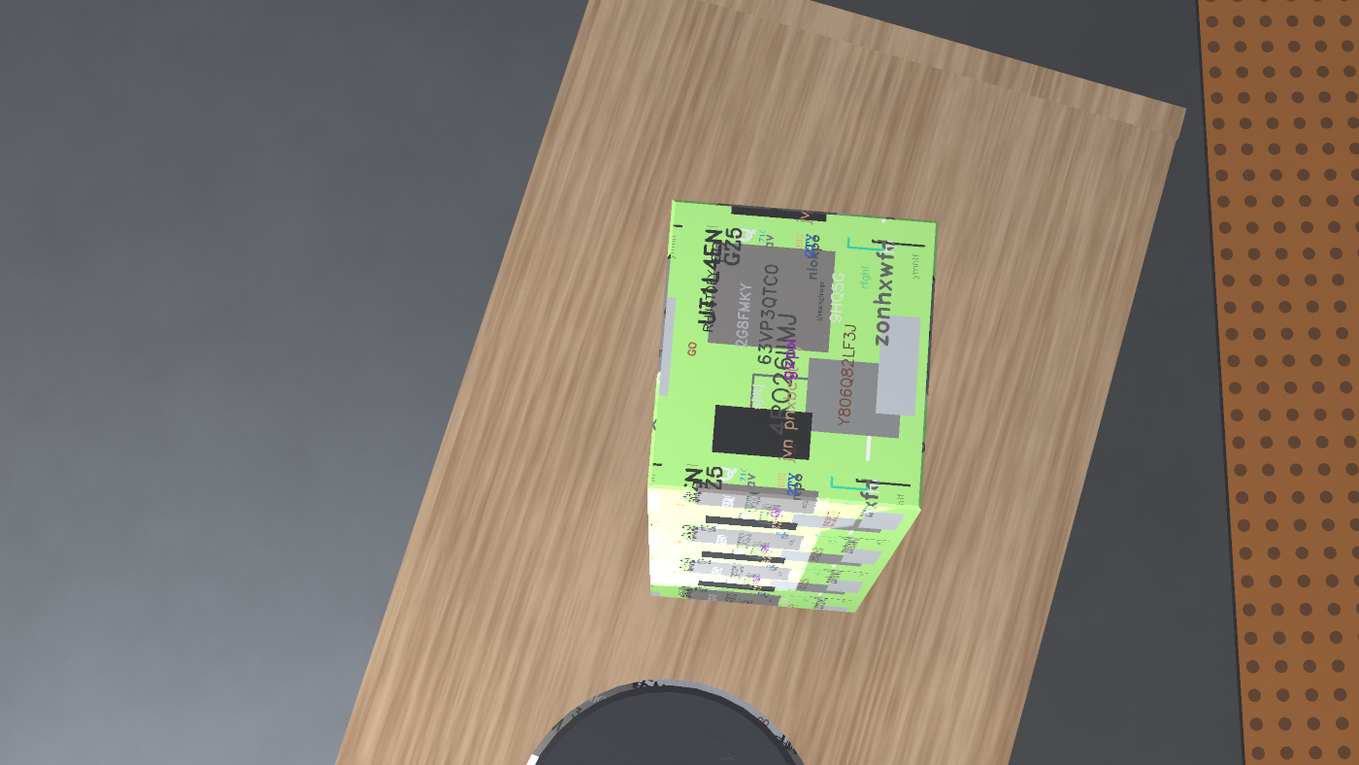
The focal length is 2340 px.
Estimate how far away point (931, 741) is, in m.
0.747
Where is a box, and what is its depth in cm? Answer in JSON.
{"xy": [788, 403], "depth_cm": 56.7}
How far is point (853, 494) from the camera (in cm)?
56.2
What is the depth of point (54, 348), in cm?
110.7
